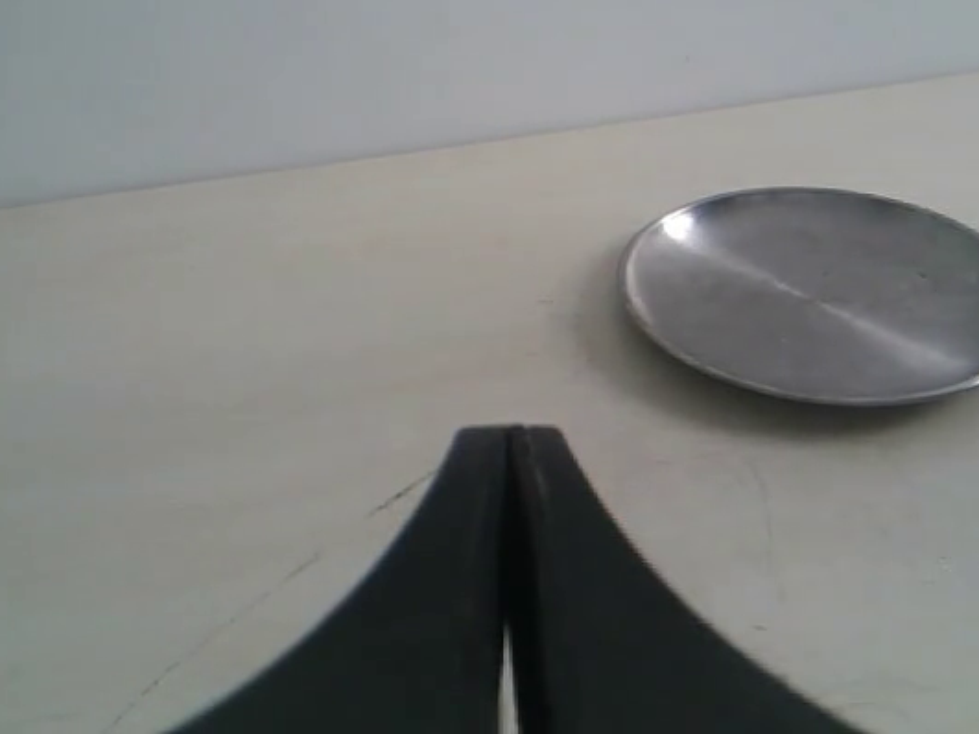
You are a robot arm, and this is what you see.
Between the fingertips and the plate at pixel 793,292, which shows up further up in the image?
The plate at pixel 793,292
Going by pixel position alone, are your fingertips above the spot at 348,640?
Yes
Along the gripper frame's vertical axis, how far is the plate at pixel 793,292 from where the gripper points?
Down: 11.7 cm
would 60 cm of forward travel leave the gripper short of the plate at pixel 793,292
No
